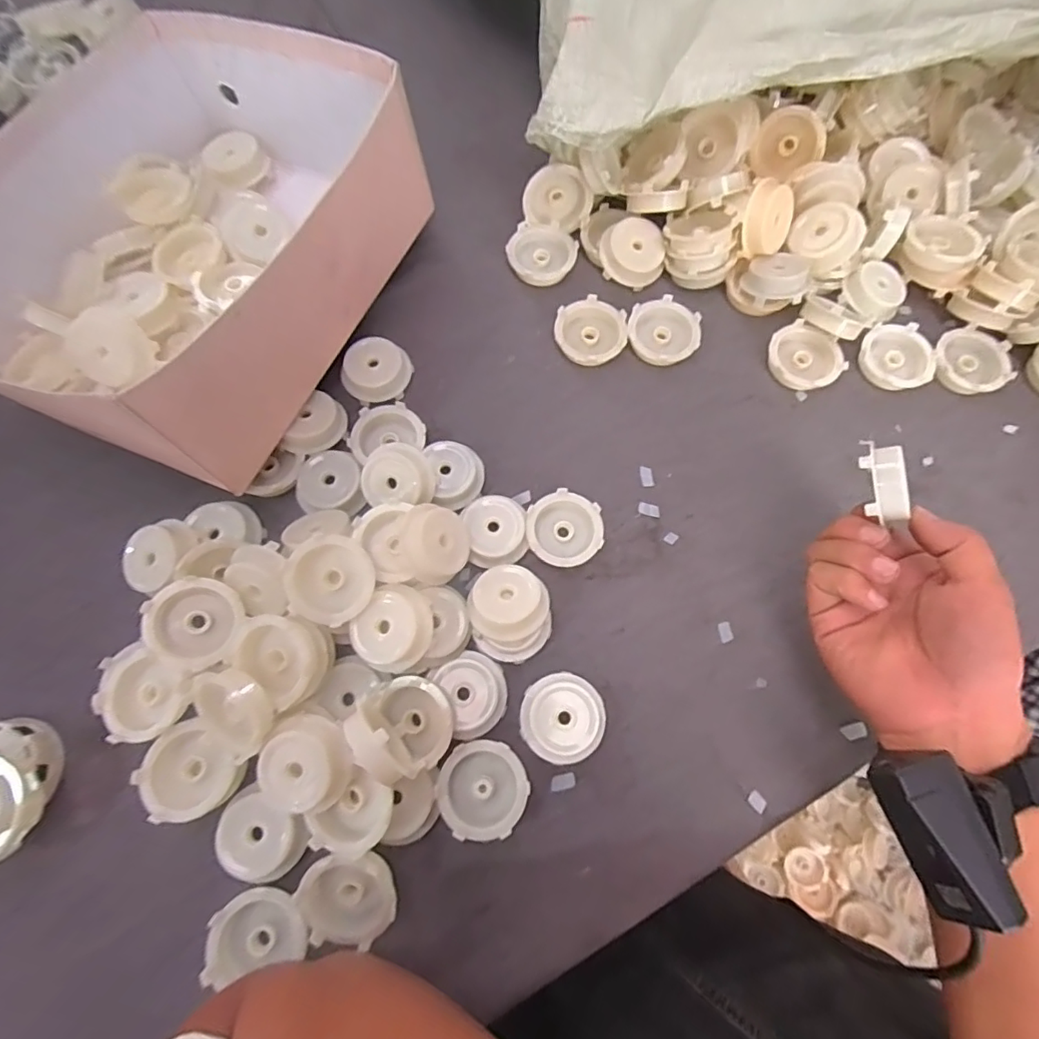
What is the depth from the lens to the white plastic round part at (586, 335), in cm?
44.0
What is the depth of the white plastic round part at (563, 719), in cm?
34.6
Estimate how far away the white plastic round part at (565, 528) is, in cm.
38.8
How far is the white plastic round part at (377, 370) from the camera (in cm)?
41.9
